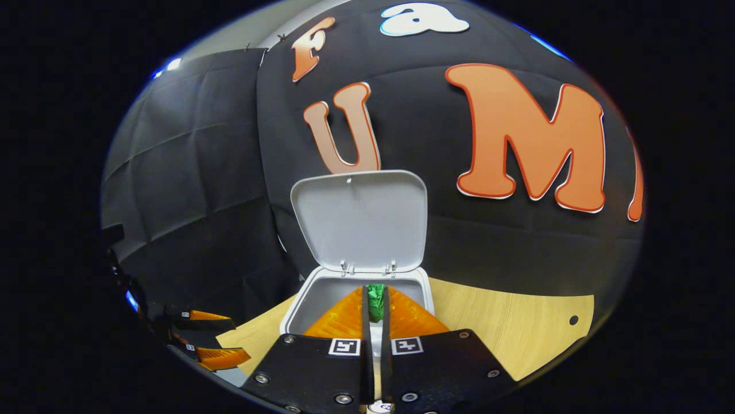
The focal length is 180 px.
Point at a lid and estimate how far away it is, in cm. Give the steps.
Pixel: (358, 209)
Opposite edges: (298, 223), (426, 220)
Span in the image = √((426 − 298)² + (223 − 220)²) = 128 px
True span ≈ 17.5 cm
Distance = focal length × true span / span in the image = 180 × 17.5 / 128 = 24.6 cm
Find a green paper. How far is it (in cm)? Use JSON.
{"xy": [376, 314], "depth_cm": 11.3}
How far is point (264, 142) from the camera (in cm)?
69.4
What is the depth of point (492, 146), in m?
0.267
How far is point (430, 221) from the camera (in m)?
0.432
